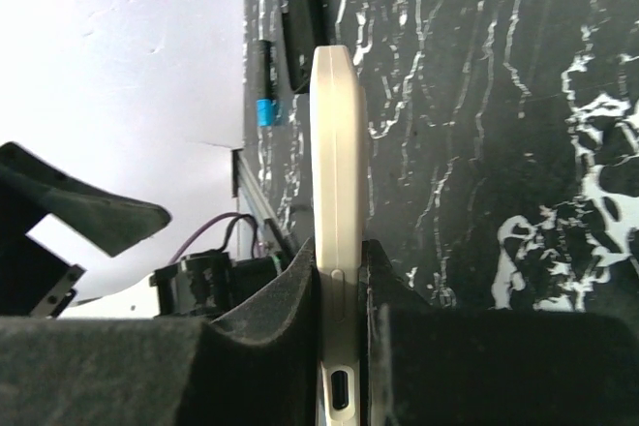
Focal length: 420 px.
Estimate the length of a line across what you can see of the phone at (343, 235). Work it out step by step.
Real span ~ 1.2 cm
Endpoints: (315, 236), (362, 235)
Span in pixels = sqrt((362 - 315)**2 + (236 - 235)**2) = 47 px
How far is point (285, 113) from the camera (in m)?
0.490
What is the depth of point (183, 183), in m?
0.750
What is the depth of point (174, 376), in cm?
3.3
